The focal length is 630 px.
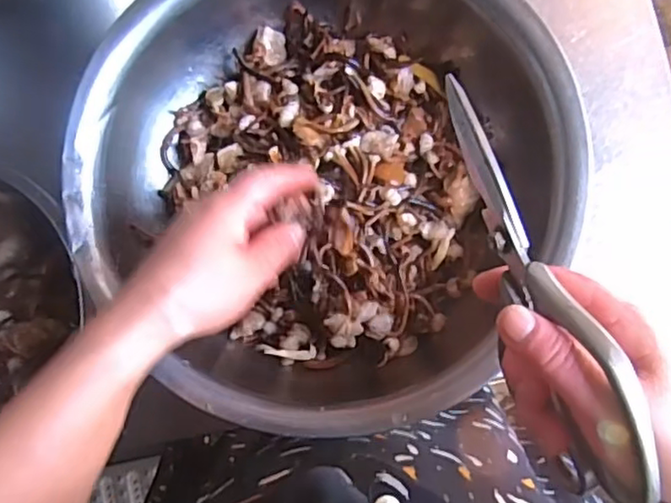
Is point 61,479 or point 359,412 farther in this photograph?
point 359,412

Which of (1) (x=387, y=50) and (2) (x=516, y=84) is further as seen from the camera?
(1) (x=387, y=50)

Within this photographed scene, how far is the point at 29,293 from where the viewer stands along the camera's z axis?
488 millimetres

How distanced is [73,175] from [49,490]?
8.39 inches

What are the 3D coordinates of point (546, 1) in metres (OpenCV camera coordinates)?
(0.172, -0.205, 0.505)

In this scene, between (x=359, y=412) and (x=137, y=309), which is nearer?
(x=137, y=309)

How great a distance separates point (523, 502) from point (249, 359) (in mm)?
219

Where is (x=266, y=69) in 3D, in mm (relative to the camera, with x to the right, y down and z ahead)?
(-55, -145, 495)

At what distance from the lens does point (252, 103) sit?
479 mm

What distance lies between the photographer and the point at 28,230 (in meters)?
0.500

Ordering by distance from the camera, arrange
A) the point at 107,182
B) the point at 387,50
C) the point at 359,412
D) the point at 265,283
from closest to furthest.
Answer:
the point at 265,283 → the point at 359,412 → the point at 107,182 → the point at 387,50

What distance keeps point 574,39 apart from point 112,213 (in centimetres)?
38.7

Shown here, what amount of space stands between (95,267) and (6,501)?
6.76 inches

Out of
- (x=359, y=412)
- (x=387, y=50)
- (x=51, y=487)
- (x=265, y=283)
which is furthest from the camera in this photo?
(x=387, y=50)

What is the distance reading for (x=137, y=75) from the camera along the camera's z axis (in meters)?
0.449

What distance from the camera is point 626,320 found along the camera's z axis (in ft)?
0.925

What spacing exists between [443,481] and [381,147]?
0.767 ft

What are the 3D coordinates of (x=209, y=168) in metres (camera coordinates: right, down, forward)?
(-0.099, -0.066, 0.493)

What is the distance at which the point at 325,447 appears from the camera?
396 mm

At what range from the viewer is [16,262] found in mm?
492

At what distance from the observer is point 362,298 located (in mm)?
452

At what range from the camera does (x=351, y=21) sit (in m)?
0.492

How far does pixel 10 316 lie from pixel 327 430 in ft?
0.873
